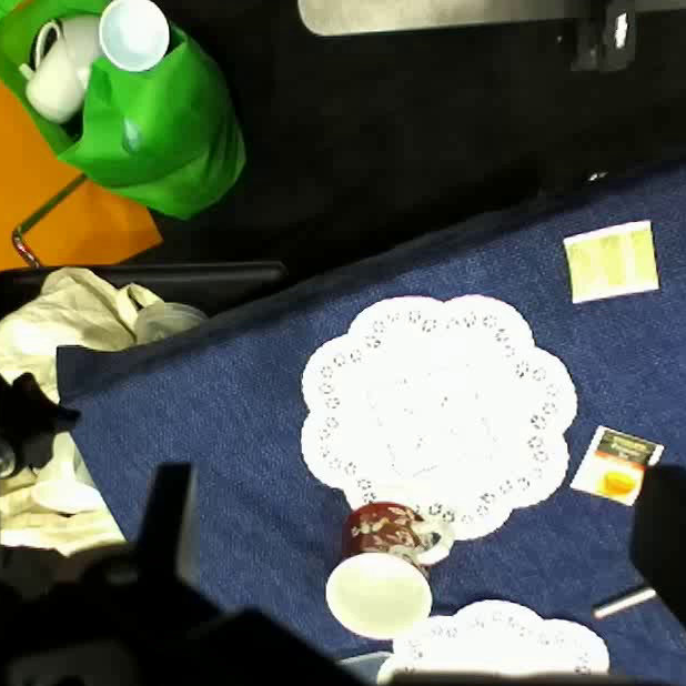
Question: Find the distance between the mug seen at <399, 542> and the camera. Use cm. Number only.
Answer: 74.3

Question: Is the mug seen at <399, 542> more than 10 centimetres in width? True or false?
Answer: False.

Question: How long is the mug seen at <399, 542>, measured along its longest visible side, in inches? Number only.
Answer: 4.9

